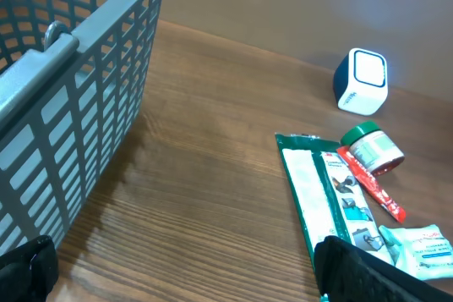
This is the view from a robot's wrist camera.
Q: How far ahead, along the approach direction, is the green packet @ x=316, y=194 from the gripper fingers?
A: 30 centimetres
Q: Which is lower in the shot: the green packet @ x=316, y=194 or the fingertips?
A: the fingertips
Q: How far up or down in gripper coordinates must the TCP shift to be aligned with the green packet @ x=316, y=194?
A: down 18 centimetres
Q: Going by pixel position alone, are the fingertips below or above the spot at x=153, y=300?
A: above
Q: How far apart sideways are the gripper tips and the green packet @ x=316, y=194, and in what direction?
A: right 20 centimetres
